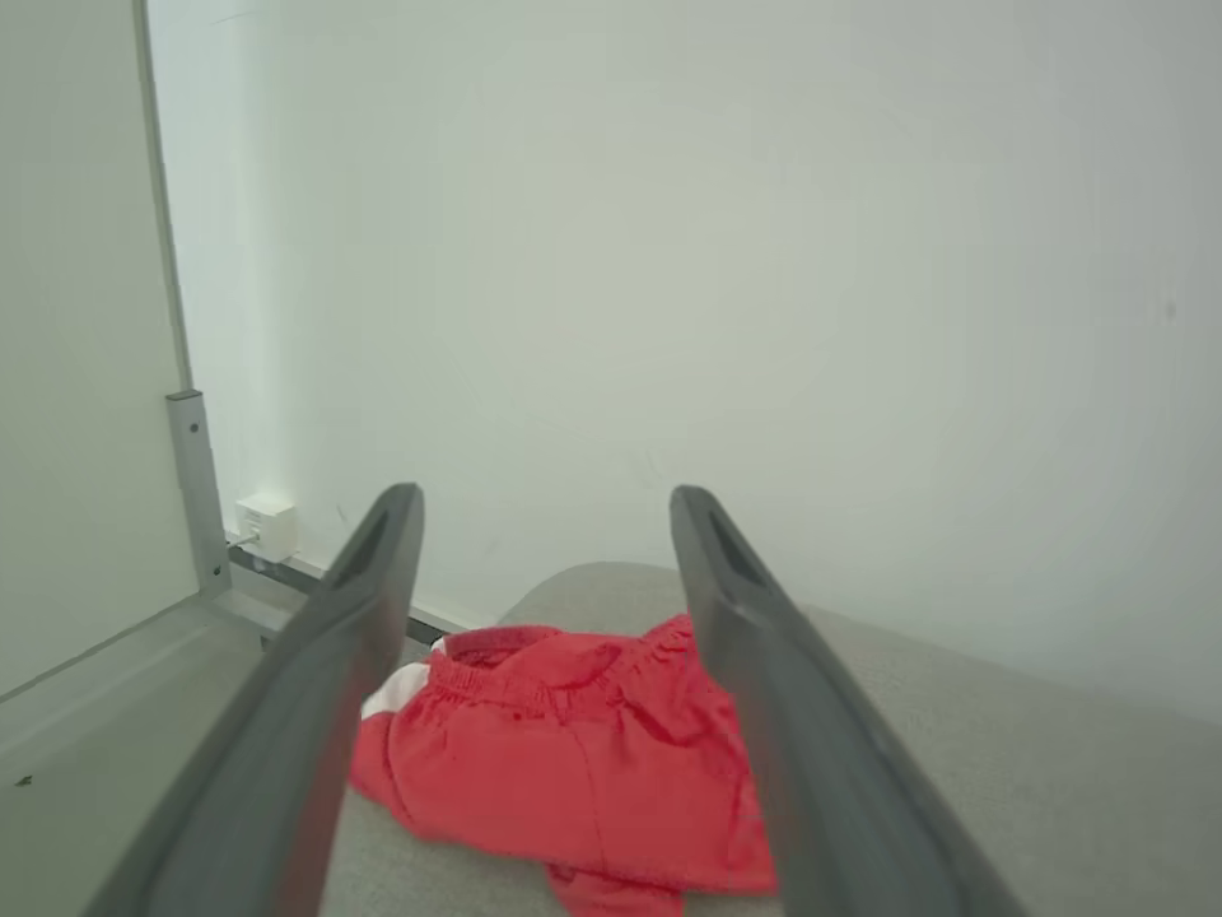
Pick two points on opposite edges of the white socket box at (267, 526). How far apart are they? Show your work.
Real span: about 10.6 cm
Endpoints: (265, 494), (271, 561)
Span in the image = sqrt((271 - 265)^2 + (561 - 494)^2) = 67 px
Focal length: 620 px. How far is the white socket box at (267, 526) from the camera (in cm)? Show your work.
Distance = focal length * real span / span in the image = 620 * 10.6 / 67 = 98.1 cm
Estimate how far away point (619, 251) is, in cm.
62.2
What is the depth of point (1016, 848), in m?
0.265
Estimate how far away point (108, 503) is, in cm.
75.9
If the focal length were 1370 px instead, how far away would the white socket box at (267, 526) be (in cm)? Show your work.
Distance = focal length * real span / span in the image = 1370 * 10.6 / 67 = 216.7 cm
